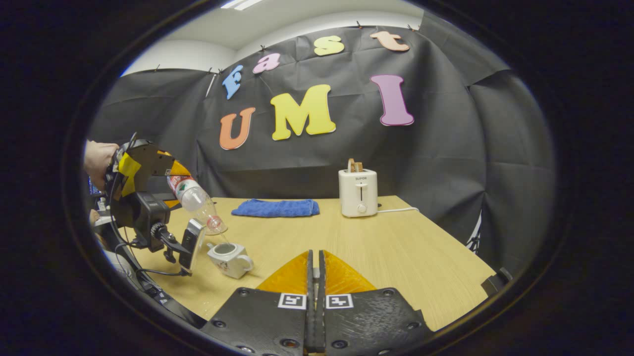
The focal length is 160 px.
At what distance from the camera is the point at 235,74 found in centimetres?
88.4

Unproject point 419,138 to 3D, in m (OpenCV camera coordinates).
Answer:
(0.430, -0.215, 0.556)

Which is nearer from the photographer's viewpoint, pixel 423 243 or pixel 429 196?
pixel 423 243

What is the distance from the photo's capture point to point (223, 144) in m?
0.922

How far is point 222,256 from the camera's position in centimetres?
19.1

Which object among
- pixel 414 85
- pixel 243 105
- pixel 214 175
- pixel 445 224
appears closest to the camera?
pixel 414 85

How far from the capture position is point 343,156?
698mm

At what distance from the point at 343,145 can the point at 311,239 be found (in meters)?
0.485

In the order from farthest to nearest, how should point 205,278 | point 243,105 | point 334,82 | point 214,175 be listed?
point 214,175
point 243,105
point 334,82
point 205,278

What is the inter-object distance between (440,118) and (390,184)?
1.426 feet

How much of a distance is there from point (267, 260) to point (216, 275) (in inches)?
4.59

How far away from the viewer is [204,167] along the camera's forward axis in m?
0.978

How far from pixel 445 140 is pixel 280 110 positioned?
33.41 inches

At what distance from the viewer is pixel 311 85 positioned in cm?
70.3

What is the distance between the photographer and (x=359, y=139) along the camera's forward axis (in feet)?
2.152

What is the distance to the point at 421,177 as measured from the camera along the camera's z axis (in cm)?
59.1

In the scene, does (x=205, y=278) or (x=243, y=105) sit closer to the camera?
(x=205, y=278)

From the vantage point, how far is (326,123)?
702mm

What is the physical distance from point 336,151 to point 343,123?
0.506 ft

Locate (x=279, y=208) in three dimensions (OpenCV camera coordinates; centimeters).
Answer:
(-15.5, 11.7, 59.0)

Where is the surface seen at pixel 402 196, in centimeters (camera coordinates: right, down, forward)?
(38.9, 7.3, 66.0)

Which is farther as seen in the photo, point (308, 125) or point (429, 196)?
point (308, 125)

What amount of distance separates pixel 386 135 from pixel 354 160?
19.2 centimetres
